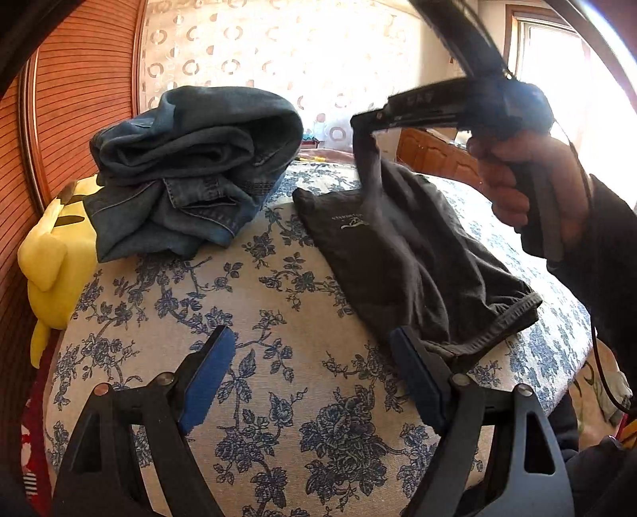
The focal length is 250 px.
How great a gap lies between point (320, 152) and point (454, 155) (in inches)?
38.57

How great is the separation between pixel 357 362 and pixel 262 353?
0.190 ft

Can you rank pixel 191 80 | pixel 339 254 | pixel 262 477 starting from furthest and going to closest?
1. pixel 191 80
2. pixel 339 254
3. pixel 262 477

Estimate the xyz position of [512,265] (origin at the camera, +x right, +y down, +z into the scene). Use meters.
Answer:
(0.272, -0.003, 0.258)

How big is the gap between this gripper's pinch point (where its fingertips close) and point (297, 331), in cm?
2.8

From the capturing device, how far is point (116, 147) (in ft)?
0.36

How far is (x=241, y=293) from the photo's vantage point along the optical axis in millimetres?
173

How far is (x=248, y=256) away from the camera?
20.3 centimetres

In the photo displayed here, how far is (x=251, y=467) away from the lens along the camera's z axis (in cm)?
8.9

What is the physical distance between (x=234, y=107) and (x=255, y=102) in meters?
0.01

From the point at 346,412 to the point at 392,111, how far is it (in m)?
0.20

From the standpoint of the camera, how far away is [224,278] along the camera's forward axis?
18.1 cm

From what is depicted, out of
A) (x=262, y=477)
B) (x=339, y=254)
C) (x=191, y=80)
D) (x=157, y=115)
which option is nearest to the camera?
(x=262, y=477)

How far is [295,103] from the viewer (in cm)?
163.3

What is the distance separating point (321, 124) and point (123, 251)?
79.84 inches

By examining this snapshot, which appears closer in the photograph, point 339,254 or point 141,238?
point 141,238

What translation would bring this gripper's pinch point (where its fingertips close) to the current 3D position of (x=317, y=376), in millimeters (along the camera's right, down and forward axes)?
(2, 28, 4)

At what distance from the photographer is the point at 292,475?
0.09 meters

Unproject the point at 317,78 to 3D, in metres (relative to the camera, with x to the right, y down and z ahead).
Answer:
(0.030, -1.484, 1.517)

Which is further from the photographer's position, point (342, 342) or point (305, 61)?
point (305, 61)

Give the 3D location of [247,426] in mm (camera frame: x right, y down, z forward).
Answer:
(-34, 82, 106)

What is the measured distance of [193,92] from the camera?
121 millimetres

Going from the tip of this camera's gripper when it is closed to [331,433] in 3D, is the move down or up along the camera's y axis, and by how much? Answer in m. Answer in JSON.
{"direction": "down", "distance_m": 0.052}

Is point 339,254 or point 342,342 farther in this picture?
point 339,254

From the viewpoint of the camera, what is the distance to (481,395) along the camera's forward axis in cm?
5.8

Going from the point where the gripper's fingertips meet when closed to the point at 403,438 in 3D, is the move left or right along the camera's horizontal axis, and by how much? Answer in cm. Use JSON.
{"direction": "right", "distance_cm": 5.0}

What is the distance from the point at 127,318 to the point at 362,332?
6.56 inches
